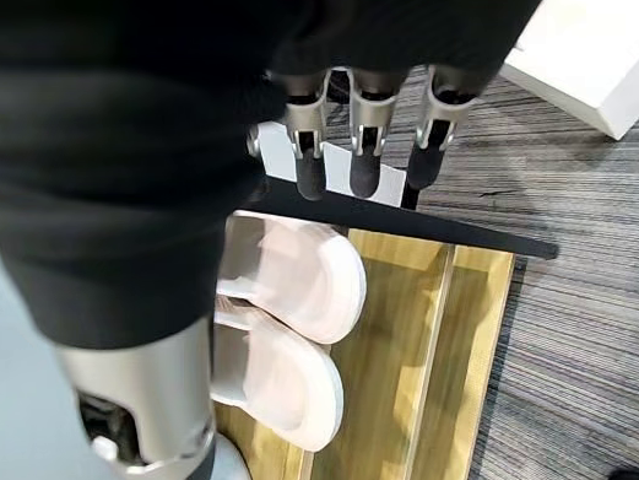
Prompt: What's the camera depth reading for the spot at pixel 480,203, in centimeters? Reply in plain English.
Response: I'd estimate 73.4 centimeters.

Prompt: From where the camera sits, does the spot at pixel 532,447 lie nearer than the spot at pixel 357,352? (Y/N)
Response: N

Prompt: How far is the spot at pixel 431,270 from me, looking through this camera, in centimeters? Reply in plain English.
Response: Around 47.1 centimeters.

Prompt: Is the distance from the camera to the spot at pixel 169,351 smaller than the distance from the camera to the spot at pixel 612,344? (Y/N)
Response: Y

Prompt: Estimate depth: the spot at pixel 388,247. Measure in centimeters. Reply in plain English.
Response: The depth is 51.2 centimeters.

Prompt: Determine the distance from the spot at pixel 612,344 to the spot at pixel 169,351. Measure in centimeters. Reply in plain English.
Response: Somewhere around 68.3 centimeters.

